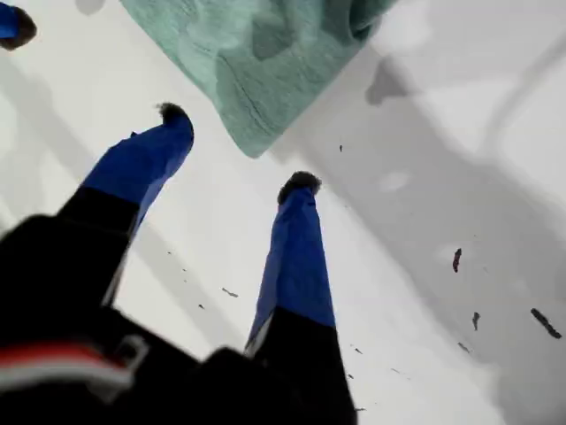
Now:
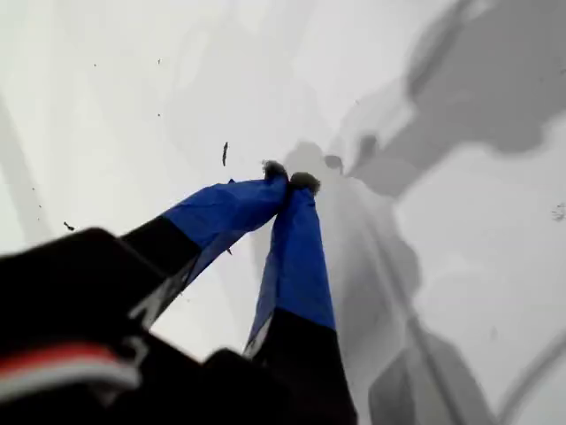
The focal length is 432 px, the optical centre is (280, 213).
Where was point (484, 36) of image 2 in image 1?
out of view
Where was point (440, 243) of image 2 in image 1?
out of view
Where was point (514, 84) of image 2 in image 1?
out of view
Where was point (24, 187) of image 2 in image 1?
[148, 256]
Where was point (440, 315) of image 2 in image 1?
out of view
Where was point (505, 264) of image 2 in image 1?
out of view
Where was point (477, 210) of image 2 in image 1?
out of view
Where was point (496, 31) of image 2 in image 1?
out of view
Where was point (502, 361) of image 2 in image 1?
out of view
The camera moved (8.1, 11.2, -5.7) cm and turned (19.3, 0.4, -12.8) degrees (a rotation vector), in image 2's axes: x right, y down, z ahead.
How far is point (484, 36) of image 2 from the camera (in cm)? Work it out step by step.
In image 1: out of view, so can't triangulate
Estimated depth ≈ 13.6 cm
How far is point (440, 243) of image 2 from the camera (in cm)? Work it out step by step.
In image 1: out of view, so can't triangulate
Estimated depth ≈ 15.2 cm
